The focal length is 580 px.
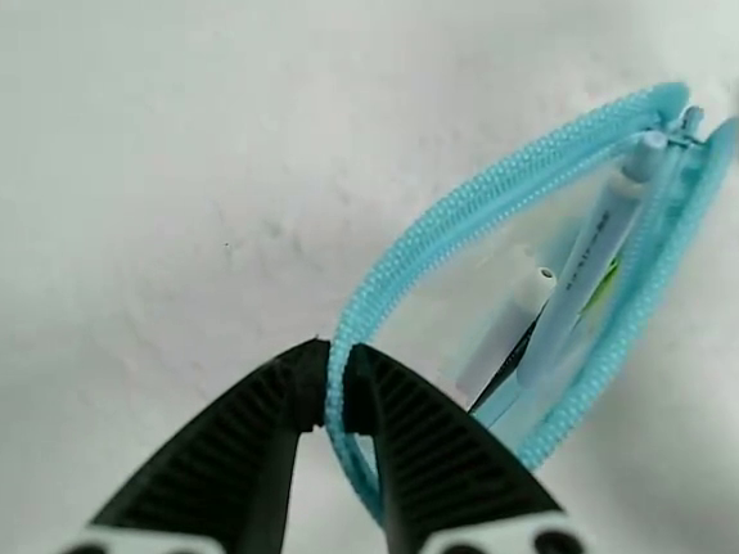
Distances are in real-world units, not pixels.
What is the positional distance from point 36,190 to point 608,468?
34.3 centimetres

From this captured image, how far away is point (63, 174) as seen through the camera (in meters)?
0.333

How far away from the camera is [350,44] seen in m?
0.334

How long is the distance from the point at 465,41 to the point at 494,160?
0.235 ft

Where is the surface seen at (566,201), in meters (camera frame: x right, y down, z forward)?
(0.105, -0.041, 0.311)

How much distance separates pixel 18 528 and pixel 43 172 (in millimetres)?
193

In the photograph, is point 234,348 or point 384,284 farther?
point 234,348

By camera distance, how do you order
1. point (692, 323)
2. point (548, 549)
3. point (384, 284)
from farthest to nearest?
point (692, 323) → point (384, 284) → point (548, 549)

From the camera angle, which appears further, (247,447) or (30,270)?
(30,270)

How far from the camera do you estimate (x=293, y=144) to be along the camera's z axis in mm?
327

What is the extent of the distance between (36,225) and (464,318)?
0.244 m

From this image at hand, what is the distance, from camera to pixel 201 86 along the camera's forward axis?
33.6 centimetres

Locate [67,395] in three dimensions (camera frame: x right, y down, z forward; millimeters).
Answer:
(-162, 63, 313)

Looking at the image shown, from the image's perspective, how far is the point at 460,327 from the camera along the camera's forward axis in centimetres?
30.4

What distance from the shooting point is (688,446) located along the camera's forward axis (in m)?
0.289

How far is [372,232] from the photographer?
31.6 cm

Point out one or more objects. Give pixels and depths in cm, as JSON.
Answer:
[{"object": "table", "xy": [152, 162], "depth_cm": 33.1}]

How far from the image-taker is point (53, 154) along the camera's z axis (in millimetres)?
335
